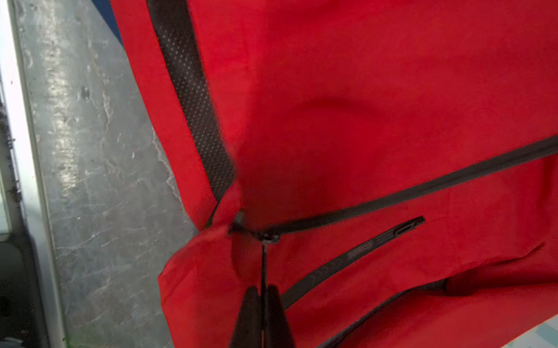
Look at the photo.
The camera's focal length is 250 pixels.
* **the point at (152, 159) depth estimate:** 17 centimetres
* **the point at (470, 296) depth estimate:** 31 centimetres
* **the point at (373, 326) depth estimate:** 31 centimetres
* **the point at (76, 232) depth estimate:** 16 centimetres
